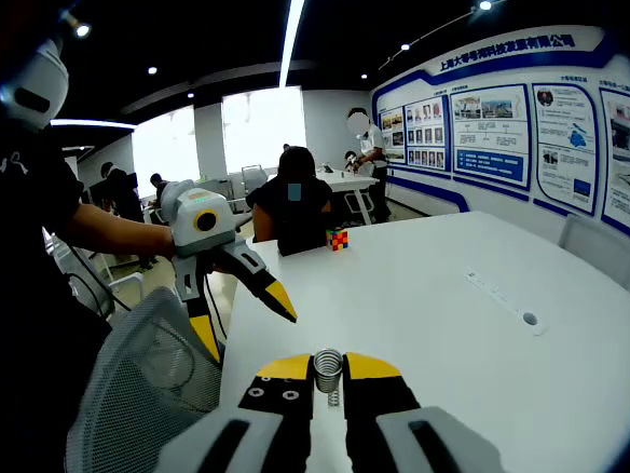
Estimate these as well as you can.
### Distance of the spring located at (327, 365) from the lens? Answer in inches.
4.2 in.

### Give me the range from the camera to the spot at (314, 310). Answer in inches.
17.7 in.

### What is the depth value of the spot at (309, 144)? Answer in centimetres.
449.9 cm.

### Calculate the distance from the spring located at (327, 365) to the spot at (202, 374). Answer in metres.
0.325 m.

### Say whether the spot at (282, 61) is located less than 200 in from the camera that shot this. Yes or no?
Yes.

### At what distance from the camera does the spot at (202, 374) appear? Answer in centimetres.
30.2 cm.

